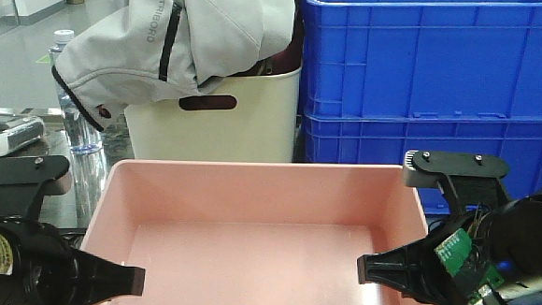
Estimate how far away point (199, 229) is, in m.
0.55
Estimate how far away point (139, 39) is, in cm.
48.6
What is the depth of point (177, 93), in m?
0.52
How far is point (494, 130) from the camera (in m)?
0.66
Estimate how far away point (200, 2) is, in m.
0.48
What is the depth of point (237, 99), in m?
0.62
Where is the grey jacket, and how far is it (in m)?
(197, 2), 0.482 m
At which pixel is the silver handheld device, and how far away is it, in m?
(5, 133), 0.838 m
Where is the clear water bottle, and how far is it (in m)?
(80, 129), 0.874 m
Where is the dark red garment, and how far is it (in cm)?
(290, 61), 63.8 cm
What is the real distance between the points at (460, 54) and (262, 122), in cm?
28.0
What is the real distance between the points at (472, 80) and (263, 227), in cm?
34.7
